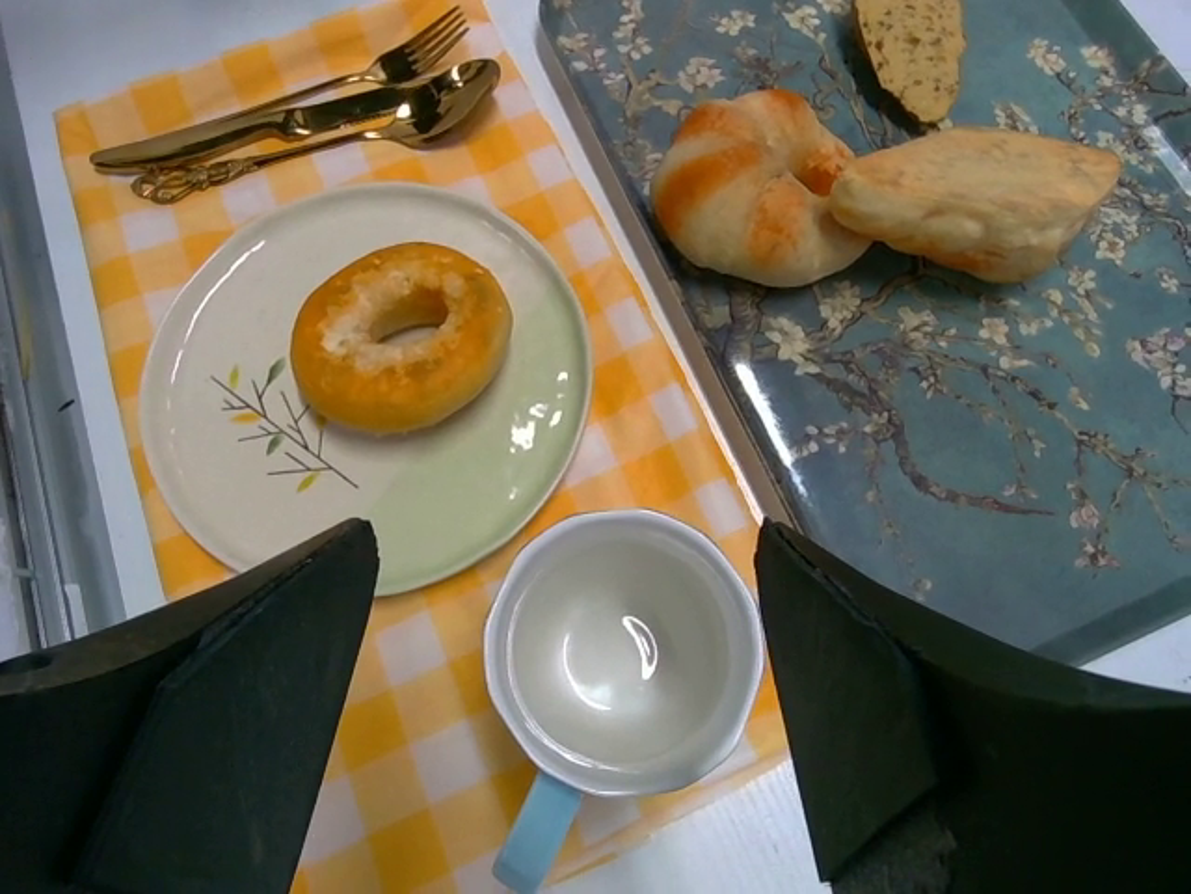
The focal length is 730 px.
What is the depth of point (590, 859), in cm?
29.1
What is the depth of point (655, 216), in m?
0.376
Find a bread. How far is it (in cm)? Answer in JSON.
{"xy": [990, 203], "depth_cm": 31.5}
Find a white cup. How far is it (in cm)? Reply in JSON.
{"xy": [622, 634], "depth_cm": 30.7}
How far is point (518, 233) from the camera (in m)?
0.367
